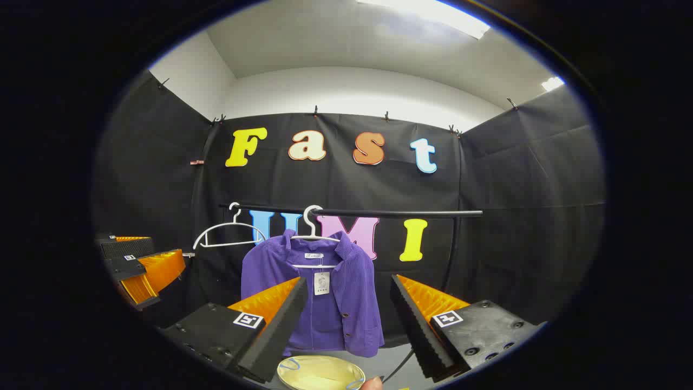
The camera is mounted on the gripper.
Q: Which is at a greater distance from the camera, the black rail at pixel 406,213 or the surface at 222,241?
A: The surface at 222,241
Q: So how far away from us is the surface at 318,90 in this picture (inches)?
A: 49.0 in
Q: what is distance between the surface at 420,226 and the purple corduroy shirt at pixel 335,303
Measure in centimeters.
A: 72.4 cm
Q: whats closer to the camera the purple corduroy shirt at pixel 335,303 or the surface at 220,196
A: The purple corduroy shirt at pixel 335,303
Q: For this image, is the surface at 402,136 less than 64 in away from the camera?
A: Yes
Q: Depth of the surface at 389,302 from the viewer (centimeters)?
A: 90.1 cm
